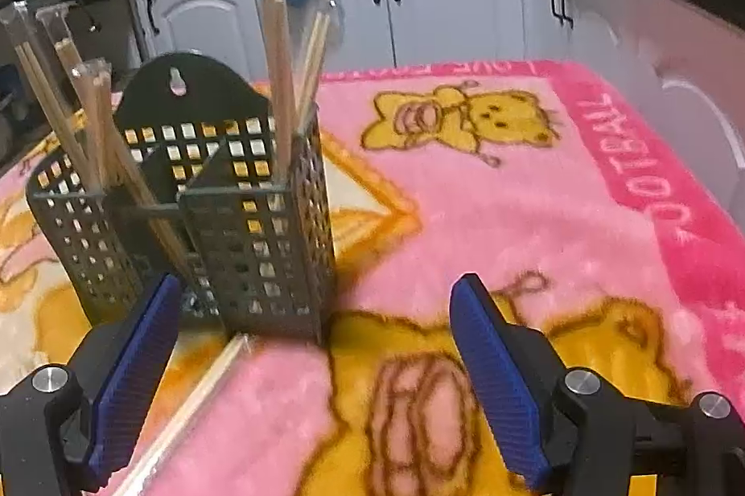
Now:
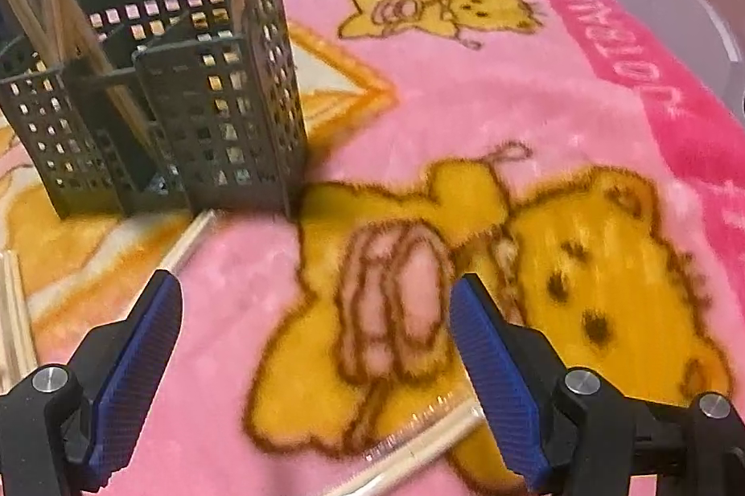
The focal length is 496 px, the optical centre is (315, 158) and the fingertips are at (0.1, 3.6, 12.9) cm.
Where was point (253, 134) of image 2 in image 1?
[291, 273]
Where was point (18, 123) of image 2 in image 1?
[52, 233]
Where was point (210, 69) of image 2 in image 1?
[251, 214]
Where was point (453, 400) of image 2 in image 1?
out of view
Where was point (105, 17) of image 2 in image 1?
[141, 135]
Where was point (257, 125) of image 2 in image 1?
[296, 265]
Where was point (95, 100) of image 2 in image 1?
[135, 227]
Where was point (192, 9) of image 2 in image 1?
[230, 138]
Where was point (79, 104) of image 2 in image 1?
[117, 228]
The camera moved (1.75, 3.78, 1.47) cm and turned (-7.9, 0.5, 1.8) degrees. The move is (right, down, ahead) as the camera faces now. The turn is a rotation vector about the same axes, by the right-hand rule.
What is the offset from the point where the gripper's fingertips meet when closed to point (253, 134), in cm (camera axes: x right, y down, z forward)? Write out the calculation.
In image 1: (291, 273)
Lens distortion: small
Corrected for the turn = (291, 273) rotated by (7.9, -0.5, -1.8) degrees = (290, 204)
Disparity in y = 204 - 134 = 70 px
Pixels from centre = 204 - 158 = 46 px
Depth = (focal length × move down - pixels from centre × move ahead) / disparity = (496 × 3.78 - 46 × 1.47) / 70 = (1874.88 - 67.62) / 70 = 1807.26 / 70 = 25.8 cm
Right of the camera = (x - centre x) × depth / focal length = (253 - 315) × 25.8 / 496 = -3.2 cm
Down from the camera = (y - centre y) × depth / focal length = (134 - 158) × 25.8 / 496 = -1.2 cm
Offset = (right, down, depth) - fingertips = (-3.2, -1.2, 25.8) - (0.1, 3.6, 12.9) = (-3.3, -4.8, 12.9) cm
Is that point where the fingertips would close? no
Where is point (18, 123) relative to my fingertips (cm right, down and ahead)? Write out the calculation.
In image 1: (52, 233)
Lens distortion: too large to triangulate
Depth ≈ 26.9 cm
Right of the camera ≈ -18.6 cm
Down from the camera ≈ -2.2 cm
Offset = (right, down, depth) - fingertips = (-18.6, -2.2, 26.9) - (0.1, 3.6, 12.9) = (-18.7, -5.8, 14.0) cm
Is that point where the fingertips would close? no
